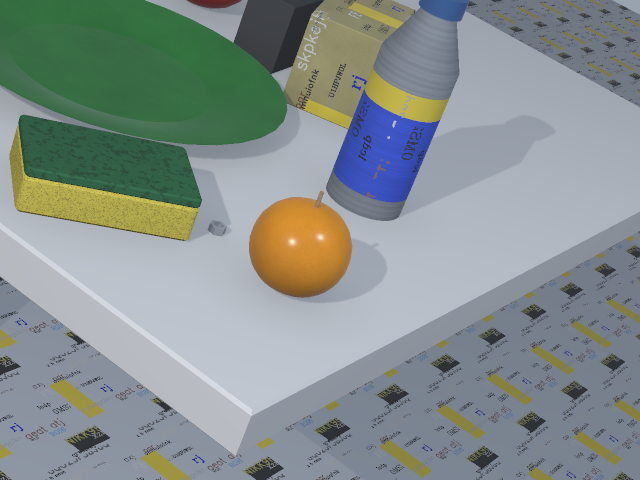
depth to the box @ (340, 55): 1.05 m.
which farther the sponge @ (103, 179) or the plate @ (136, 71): The plate.
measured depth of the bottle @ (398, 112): 0.91 m.
